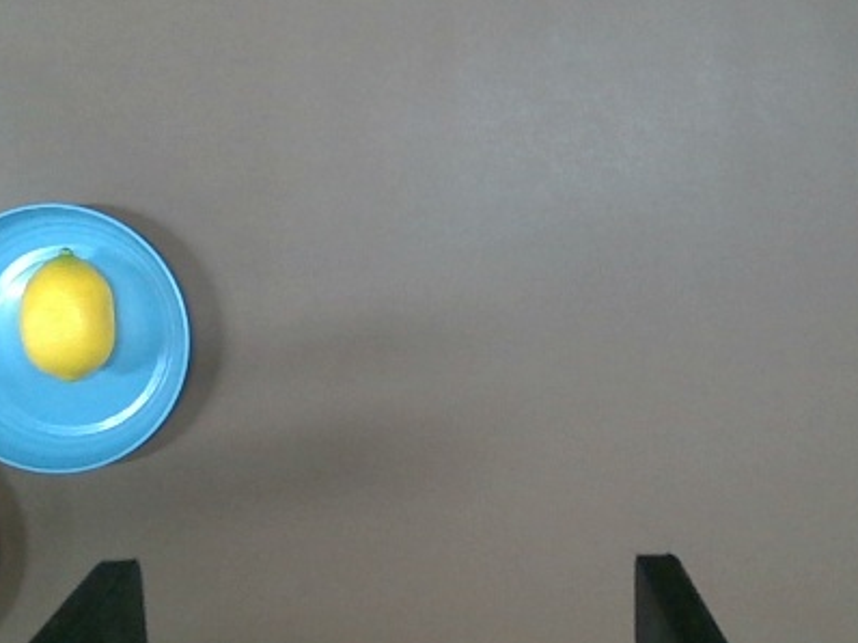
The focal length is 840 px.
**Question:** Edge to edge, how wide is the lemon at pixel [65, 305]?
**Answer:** 6.9 centimetres.

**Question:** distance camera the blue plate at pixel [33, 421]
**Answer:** 61.9 centimetres.

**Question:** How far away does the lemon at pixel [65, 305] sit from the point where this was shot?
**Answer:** 56.7 centimetres.

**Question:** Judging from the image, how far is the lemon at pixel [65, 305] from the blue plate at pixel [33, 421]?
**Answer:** 11.5 centimetres.

